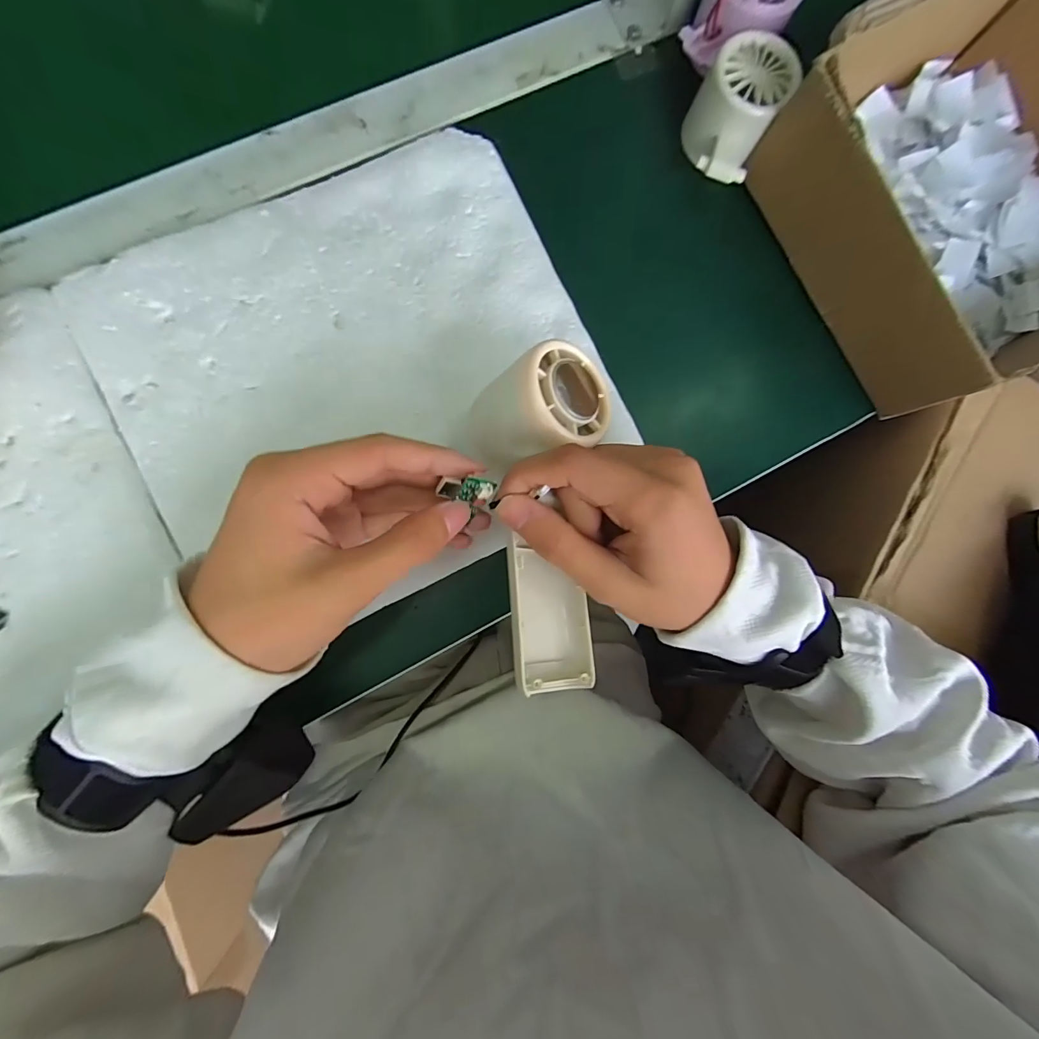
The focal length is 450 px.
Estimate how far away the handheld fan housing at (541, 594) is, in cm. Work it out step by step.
Edge pixels: (538, 344), (538, 695)
Actual span ~ 16.9 cm
Apparent span = 695 - 344 = 351 px
Depth = focal length * actual span / apparent span = 450 * 16.9 / 351 = 21.7 cm
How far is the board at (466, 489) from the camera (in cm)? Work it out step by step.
Edge pixels: (438, 483), (494, 495)
Actual span ~ 2.7 cm
Apparent span = sqrt((494 - 438)**2 + (495 - 483)**2) = 57 px
Depth = focal length * actual span / apparent span = 450 * 2.7 / 57 = 21.3 cm
